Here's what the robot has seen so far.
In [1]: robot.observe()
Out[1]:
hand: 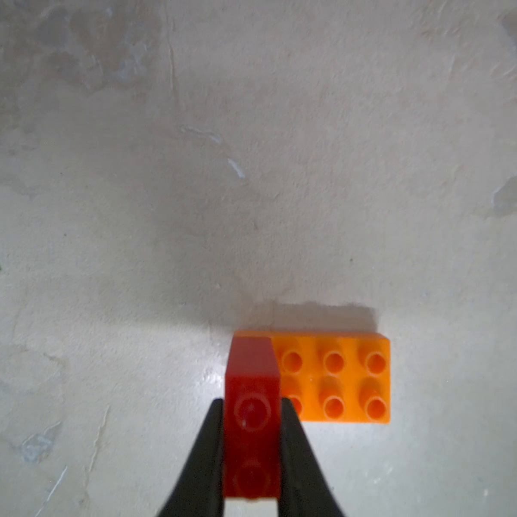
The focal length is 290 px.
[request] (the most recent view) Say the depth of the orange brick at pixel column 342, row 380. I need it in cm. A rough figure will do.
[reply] 12 centimetres.
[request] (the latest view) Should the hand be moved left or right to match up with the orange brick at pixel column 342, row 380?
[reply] Right.
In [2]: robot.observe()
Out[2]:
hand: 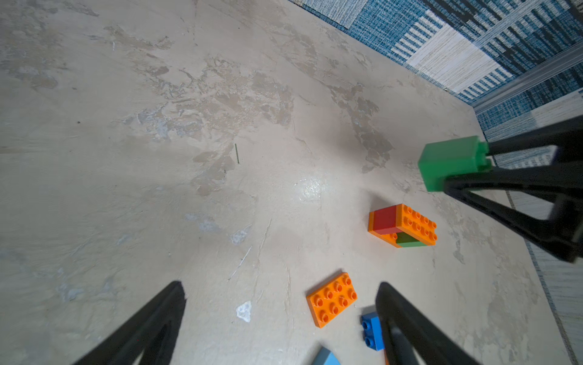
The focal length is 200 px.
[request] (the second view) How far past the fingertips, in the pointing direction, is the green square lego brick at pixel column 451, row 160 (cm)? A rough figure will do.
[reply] 10 centimetres.
